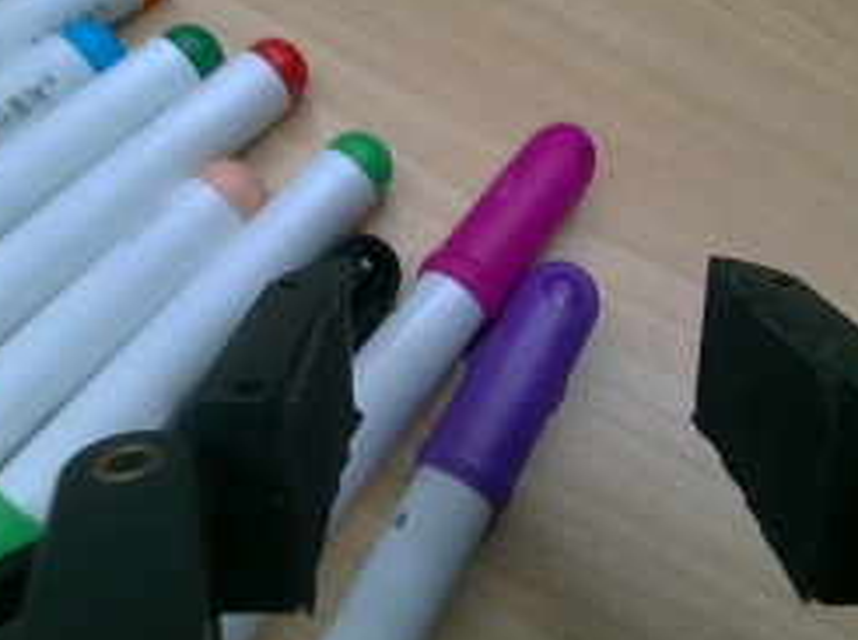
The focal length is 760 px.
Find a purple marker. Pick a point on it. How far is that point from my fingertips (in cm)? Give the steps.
Where the fingertips would meet: at (525, 306), depth: about 11.2 cm
Purple marker: at (478, 445), depth: about 12.5 cm
Ahead = object depth - fingertip depth = 12.5 - 11.2 = 1.3 cm
Right of the fingertips: about -0.7 cm
Down from the fingertips: about 2.4 cm
Total distance = sqrt(ahead^2 + right^2 + down^2) = sqrt(1.3^2 + (-0.7)^2 + 2.4^2) = 2.8 cm
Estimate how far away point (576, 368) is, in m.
0.152
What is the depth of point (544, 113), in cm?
17.8
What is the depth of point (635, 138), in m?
0.178
